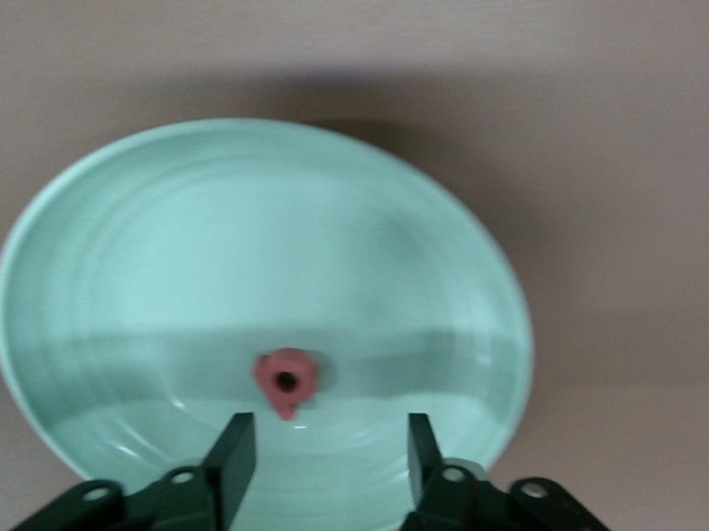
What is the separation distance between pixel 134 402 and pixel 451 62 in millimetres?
186

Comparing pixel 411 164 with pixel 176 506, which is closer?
pixel 176 506

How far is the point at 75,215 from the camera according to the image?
14.4 cm

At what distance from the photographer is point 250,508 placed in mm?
206

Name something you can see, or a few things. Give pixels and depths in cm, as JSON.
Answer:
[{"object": "green plate", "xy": [130, 253], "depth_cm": 16.3}]

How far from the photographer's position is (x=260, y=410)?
0.641ft

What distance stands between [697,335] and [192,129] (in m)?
0.213

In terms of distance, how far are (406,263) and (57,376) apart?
145 mm

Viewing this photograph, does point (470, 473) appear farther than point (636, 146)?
No

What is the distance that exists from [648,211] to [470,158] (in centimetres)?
7.2

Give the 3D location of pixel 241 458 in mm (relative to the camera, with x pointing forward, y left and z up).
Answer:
(142, 37, -64)

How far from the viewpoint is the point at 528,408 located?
201 mm

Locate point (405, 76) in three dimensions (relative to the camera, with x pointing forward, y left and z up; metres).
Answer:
(0.142, -0.017, 0.062)

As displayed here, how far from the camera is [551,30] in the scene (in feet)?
0.446

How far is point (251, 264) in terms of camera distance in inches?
6.53

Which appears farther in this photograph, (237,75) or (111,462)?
(111,462)

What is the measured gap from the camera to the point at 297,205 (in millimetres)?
154

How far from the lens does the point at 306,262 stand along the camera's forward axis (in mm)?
165
